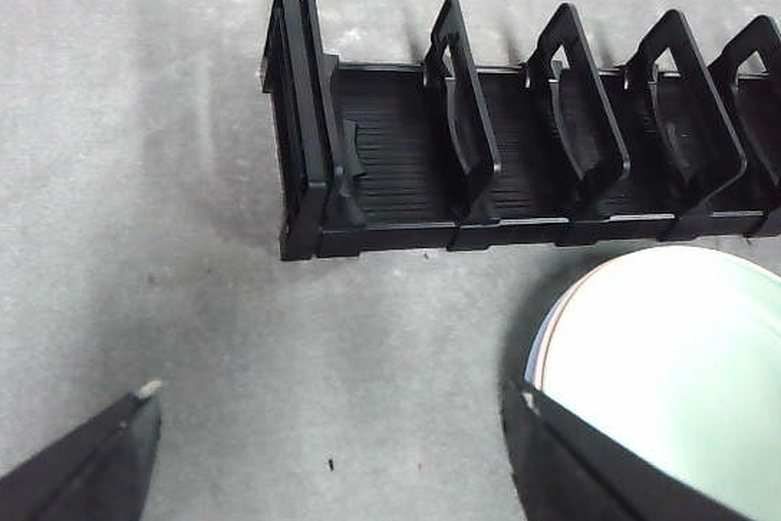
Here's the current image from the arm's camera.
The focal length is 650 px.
- How far must the jaws travel forward to reach the level of the rack @ <395, 157>?
(A) 11.8 centimeters
(B) 39.4 centimeters
(C) 26.4 centimeters
(D) 17.7 centimeters
- C
- How far must I translate sideways so my jaws align with the green plate @ <668, 372>?
(A) 18.1 centimeters right
(B) 18.1 centimeters left
- A
- Should the TCP slide left or right to align with the rack @ <395, 157>?
(A) left
(B) right
- B
- After a 26 centimeters push forward along its pointing axis, is the end effector still shy of the green plate @ <668, 372>?
(A) No
(B) Yes
- A
